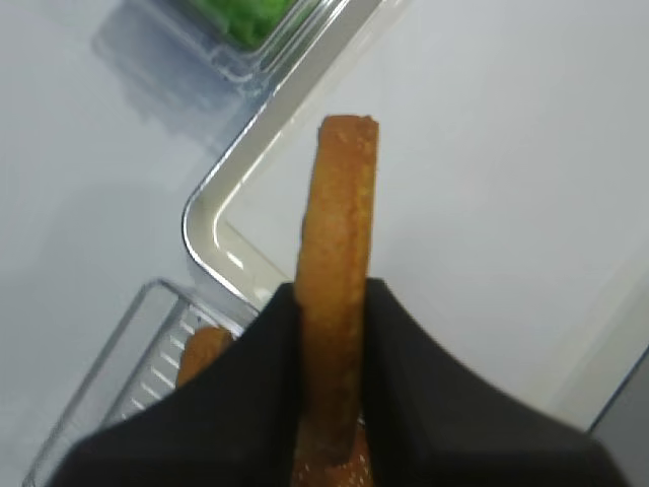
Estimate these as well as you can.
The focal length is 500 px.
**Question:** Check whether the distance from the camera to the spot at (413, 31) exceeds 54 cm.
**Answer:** no

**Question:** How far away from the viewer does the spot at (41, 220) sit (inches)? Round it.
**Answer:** 13 in

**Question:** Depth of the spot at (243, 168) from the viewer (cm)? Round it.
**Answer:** 32 cm

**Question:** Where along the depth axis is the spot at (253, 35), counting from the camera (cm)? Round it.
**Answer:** 26 cm

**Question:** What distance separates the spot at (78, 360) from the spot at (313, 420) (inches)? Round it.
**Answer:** 11 in

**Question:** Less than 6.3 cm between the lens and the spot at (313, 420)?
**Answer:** no

